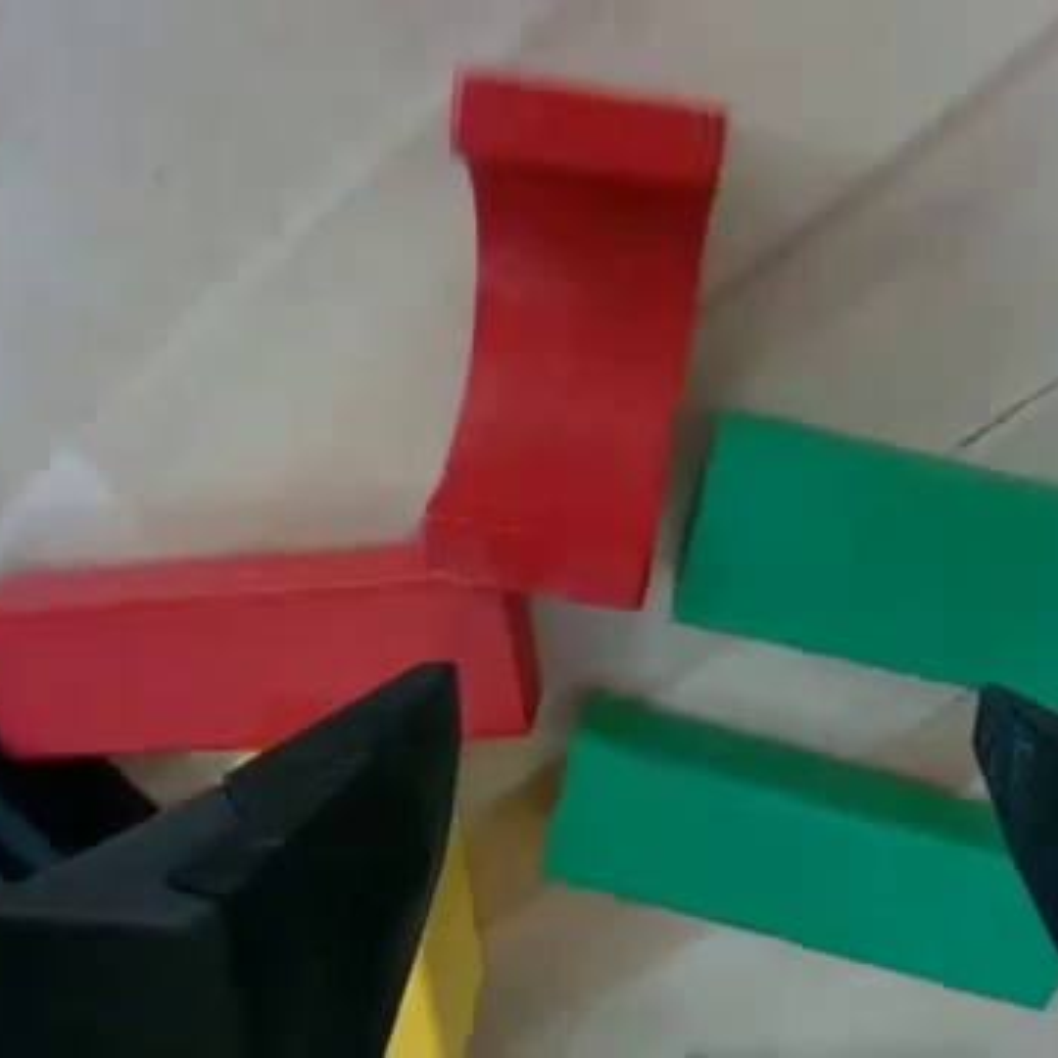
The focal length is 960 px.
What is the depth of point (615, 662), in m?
0.160
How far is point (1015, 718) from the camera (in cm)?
9.7
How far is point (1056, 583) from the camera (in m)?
0.138
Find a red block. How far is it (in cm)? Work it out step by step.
Position in the image: (592, 160)
Endpoints: (514, 590), (594, 91)
Apparent size = sqrt((594 - 514)^2 + (590 - 91)^2) = 505 px
Physical size ≈ 6.1 cm
Depth = focal length * physical size / apparent size = 960 * 6.1 / 505 = 11.6 cm
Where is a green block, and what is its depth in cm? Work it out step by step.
Position in the image: (715, 824)
Endpoints: (795, 941), (842, 765)
Apparent size = sqrt((842 - 795)^2 + (941 - 765)^2) = 182 px
Physical size ≈ 3.2 cm
Depth = focal length * physical size / apparent size = 960 * 3.2 / 182 = 16.9 cm
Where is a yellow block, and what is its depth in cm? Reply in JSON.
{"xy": [448, 968], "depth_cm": 16.4}
